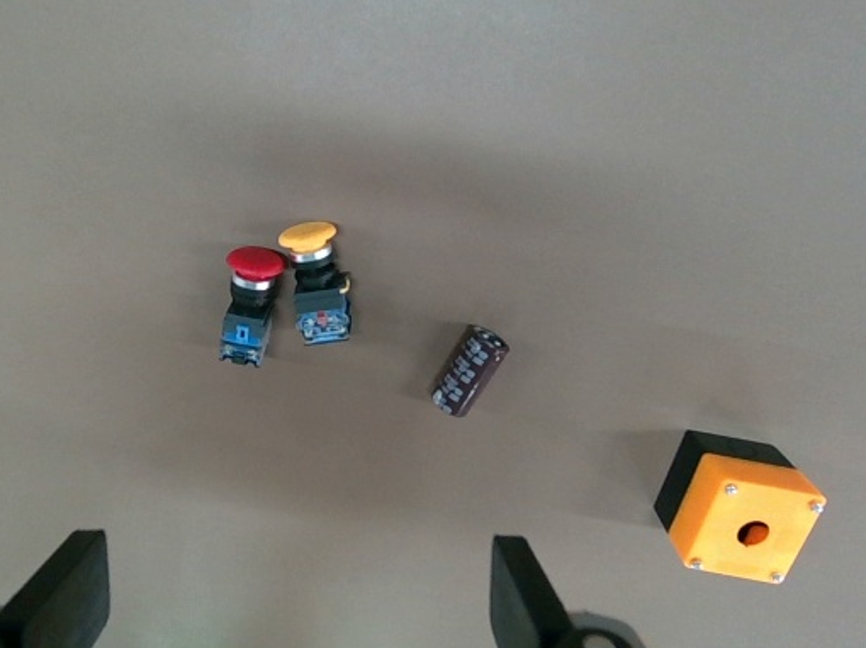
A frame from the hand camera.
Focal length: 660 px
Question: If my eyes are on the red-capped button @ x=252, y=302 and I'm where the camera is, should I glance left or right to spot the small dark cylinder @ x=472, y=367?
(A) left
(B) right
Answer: B

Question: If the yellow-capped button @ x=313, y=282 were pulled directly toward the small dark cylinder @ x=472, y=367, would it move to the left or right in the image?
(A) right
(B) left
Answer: A

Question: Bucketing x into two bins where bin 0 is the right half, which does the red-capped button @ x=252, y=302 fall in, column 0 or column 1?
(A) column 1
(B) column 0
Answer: A

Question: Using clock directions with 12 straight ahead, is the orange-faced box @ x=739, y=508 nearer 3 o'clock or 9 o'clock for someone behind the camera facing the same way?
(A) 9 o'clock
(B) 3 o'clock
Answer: B

